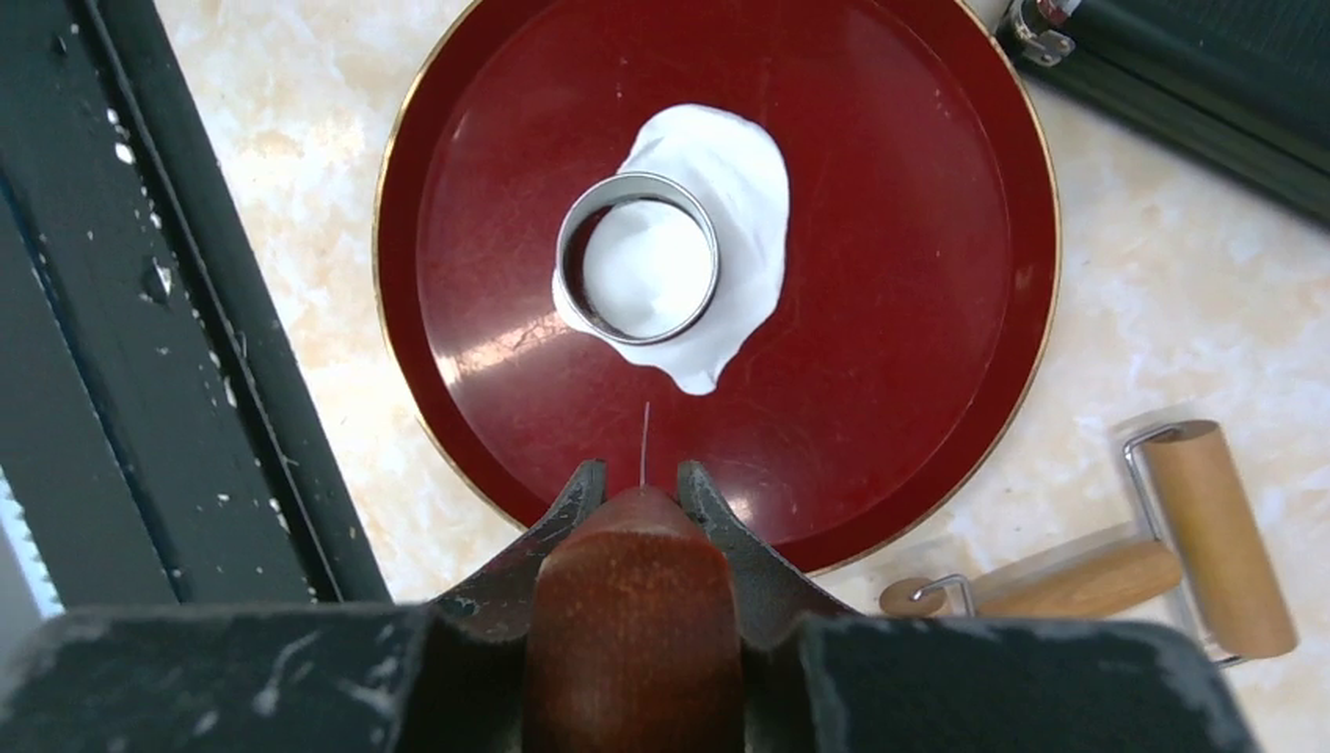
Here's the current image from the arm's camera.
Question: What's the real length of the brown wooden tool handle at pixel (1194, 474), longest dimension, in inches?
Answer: 4.1

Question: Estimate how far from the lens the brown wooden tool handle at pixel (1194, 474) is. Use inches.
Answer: 11.7

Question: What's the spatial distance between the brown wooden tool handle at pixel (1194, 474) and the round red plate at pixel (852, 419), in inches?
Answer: 5.9

